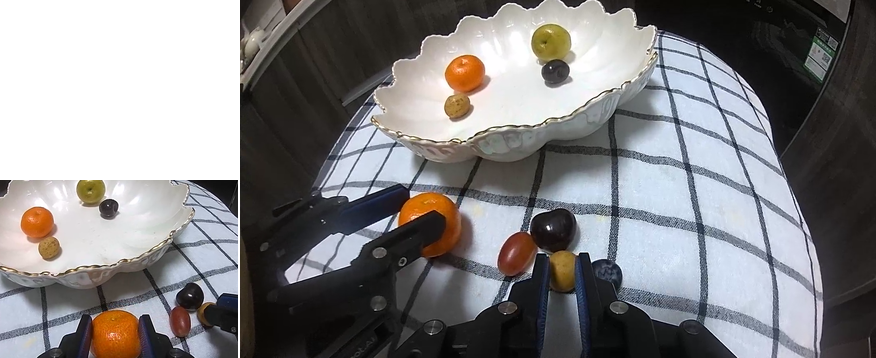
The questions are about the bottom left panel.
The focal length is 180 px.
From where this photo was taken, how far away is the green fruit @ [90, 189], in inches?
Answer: 10.0 in
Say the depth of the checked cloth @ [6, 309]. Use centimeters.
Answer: 17.0 cm
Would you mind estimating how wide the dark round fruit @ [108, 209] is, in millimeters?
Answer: 27 mm
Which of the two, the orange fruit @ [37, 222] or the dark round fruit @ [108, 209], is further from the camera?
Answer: The dark round fruit
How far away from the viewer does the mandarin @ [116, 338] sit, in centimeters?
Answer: 11.7 cm
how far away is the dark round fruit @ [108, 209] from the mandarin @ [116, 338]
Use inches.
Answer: 7.3 in
